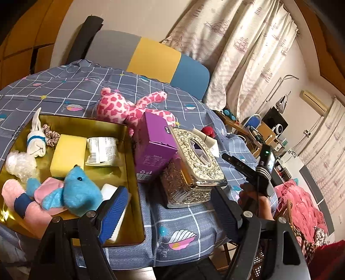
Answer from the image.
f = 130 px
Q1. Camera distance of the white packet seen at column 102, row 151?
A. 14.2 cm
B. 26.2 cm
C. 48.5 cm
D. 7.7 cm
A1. B. 26.2 cm

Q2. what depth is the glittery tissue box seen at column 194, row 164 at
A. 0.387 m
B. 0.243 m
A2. B. 0.243 m

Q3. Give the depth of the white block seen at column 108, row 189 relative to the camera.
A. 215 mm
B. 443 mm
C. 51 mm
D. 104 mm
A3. A. 215 mm

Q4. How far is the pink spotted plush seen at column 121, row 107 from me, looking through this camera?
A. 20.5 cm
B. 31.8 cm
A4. B. 31.8 cm

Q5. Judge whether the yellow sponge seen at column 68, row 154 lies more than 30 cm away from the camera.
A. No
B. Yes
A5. A. No

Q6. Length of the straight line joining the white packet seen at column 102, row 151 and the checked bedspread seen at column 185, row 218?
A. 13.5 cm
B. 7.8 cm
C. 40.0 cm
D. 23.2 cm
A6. D. 23.2 cm

